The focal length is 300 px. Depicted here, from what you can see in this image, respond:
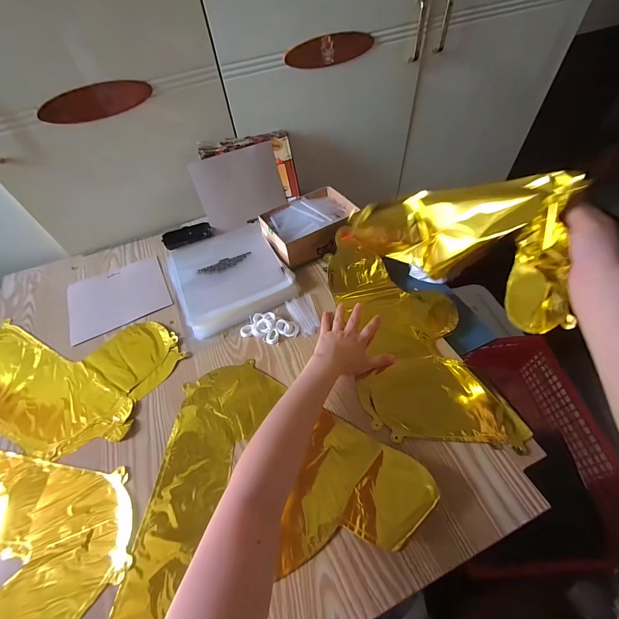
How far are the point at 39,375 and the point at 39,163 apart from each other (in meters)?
0.400

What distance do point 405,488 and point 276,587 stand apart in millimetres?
184

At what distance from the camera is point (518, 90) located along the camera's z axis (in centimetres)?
114.9

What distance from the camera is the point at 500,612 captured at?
52.3cm

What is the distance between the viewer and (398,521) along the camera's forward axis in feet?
1.135

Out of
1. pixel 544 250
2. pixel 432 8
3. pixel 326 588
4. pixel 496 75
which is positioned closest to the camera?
pixel 326 588

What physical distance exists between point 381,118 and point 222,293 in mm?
598

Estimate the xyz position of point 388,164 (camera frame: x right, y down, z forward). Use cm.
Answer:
(22.4, -41.0, 85.6)

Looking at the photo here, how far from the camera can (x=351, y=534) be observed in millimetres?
355

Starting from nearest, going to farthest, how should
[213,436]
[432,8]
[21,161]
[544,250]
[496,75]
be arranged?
1. [544,250]
2. [213,436]
3. [21,161]
4. [432,8]
5. [496,75]

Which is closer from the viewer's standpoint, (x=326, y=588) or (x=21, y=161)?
(x=326, y=588)

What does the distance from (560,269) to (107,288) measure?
2.540 ft

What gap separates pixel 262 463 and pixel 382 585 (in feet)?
0.661

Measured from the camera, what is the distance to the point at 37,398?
1.625 ft

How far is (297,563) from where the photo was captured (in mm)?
344

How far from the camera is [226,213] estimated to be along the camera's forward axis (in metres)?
0.700

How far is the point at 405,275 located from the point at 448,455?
34.1 cm

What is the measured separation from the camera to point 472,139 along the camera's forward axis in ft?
4.476

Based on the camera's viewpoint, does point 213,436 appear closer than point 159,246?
Yes

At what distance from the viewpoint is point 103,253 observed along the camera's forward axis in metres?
0.715

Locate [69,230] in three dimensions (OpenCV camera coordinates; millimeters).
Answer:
(-536, -175, 657)

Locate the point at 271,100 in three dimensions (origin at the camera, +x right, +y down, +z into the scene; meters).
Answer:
(-0.084, -0.455, 0.652)

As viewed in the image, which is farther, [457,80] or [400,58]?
[457,80]
